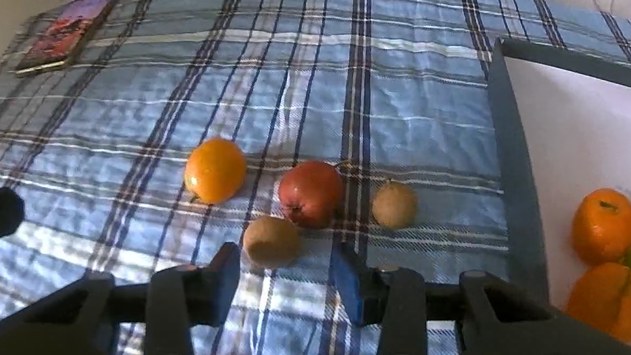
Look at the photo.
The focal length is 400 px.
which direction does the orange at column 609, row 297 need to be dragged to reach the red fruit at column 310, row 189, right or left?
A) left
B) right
A
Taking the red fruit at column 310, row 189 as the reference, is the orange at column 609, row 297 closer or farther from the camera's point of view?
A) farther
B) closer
B
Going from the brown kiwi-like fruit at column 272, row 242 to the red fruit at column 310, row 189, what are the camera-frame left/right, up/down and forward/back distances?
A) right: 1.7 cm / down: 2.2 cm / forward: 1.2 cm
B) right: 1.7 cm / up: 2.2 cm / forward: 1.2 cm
B
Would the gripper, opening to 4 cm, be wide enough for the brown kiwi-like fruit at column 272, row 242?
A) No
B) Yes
B
